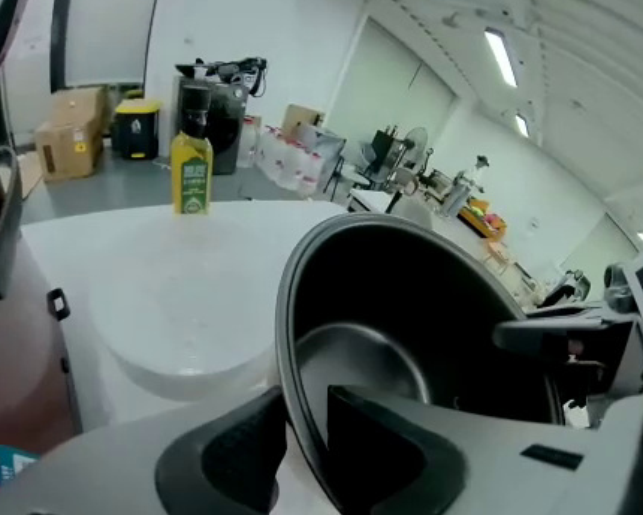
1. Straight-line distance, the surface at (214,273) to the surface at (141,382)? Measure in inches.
The distance is about 5.8 in.
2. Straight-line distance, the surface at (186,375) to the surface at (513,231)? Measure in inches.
The distance is about 246.9 in.
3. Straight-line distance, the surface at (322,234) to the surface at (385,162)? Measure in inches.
The distance is about 158.2 in.
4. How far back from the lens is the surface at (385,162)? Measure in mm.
Approximately 3668 mm.
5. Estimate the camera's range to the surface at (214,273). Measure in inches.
It's roughly 10.3 in from the lens.
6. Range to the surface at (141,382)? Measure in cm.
Approximately 14.8 cm.
